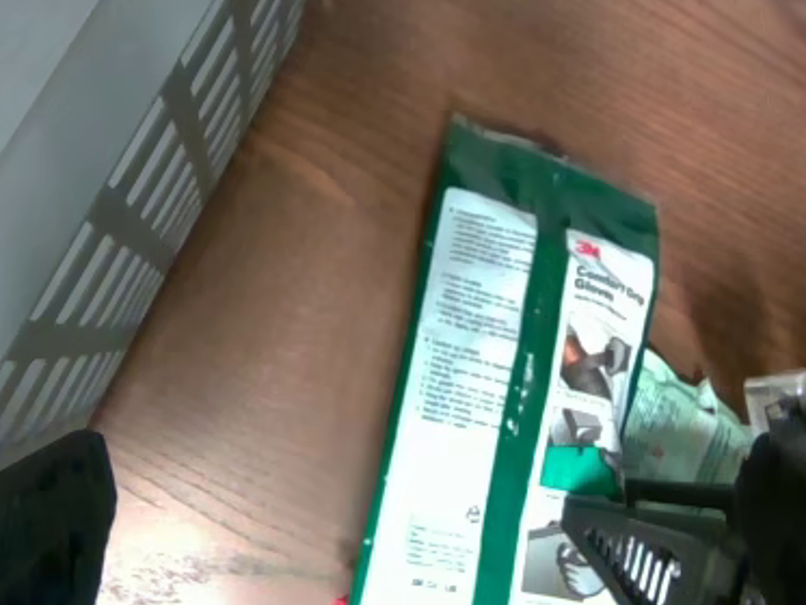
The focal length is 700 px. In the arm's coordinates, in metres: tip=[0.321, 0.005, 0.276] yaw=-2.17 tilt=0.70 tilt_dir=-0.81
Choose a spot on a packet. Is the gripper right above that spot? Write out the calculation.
Packet: pixel (541, 240)
Where the gripper would land: (321, 405)
Gap right in the picture ≈ 0.111 m
Gap up in the picture ≈ 0.087 m
Picture right, in the arm's axes = (cos(yaw), sin(yaw)) = (cos(-2.17), sin(-2.17)) = (-0.564, -0.826)
Picture up, in the arm's axes = (-sin(yaw), cos(yaw)) = (0.826, -0.564)
Move = gap right · picture right + gap up · picture up = 0.111 · (-0.564, -0.826) + 0.087 · (0.826, -0.564) = (0.009, -0.141) m
Goal = tip + move = (0.321, 0.005) + (0.009, -0.141) = (0.330, -0.136) m
Distance to move = √(0.009² + (-0.141)²) = 0.141 m
Lined up (within 0.02 m)? 0.141 ≥ 0.02, so no
